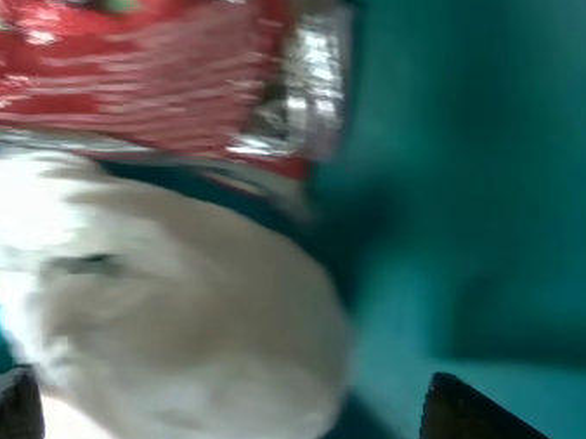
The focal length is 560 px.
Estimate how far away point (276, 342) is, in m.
0.094
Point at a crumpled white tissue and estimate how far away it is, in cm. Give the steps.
Pixel: (165, 320)
Endpoints: (62, 394), (207, 201)
Size in the image = √((207 - 62)² + (394 - 201)²) = 241 px
Real size ≈ 4.0 cm
Depth = focal length × real size / size in the image = 560 × 4.0 / 241 = 9.3 cm
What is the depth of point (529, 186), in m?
0.097
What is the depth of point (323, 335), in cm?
9.9
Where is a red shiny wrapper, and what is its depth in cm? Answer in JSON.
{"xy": [63, 6], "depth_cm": 9.4}
